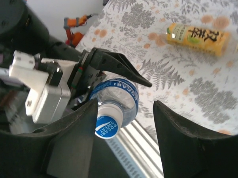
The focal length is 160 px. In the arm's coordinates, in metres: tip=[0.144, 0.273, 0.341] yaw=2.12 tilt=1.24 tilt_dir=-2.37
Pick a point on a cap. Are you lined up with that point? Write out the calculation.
Cap: at (107, 124)
Spot straight below the gripper: (191, 121)
Offset right in the picture ≈ -0.020 m
Offset up in the picture ≈ -0.021 m
Picture right, in the arm's axes = (cos(yaw), sin(yaw)) = (cos(2.12), sin(2.12)) = (-0.522, 0.853)
Picture up, in the arm's axes = (-sin(yaw), cos(yaw)) = (-0.853, -0.522)
Move = offset right × picture right + offset up × picture up = -0.020 × (-0.522, 0.853) + (-0.021) × (-0.853, -0.522) = (0.028, -0.006) m
Target = tip + move = (0.144, 0.273) + (0.028, -0.006) = (0.172, 0.267) m
Length of the move = √(0.028² + (-0.006)²) = 0.029 m
Lined up (within 0.02 m)? 0.029 ≥ 0.02, so no
